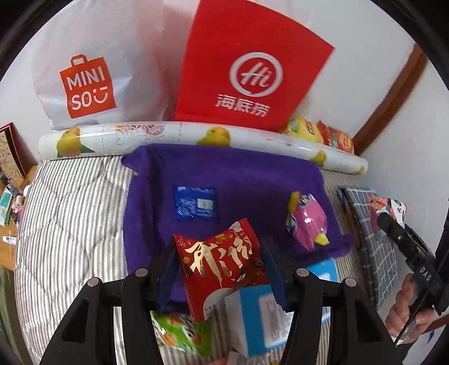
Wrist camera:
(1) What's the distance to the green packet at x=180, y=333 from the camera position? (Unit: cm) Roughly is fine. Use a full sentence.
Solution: The green packet at x=180, y=333 lies at roughly 12 cm from the camera.
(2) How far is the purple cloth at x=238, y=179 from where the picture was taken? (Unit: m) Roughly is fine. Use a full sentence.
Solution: Relative to the camera, the purple cloth at x=238, y=179 sits at a depth of 0.29 m.
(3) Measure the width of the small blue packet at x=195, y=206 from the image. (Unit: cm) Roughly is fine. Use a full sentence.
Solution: In reality, the small blue packet at x=195, y=206 is 6 cm wide.
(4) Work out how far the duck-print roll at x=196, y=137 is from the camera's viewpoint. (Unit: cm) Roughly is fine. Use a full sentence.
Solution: The z-distance from the camera to the duck-print roll at x=196, y=137 is 25 cm.
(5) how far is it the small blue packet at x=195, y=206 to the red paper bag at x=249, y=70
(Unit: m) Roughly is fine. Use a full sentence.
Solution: Between the small blue packet at x=195, y=206 and the red paper bag at x=249, y=70, the distance is 0.22 m.
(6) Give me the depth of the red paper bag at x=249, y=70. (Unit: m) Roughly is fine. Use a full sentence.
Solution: Measured from the camera, the red paper bag at x=249, y=70 is 0.21 m away.
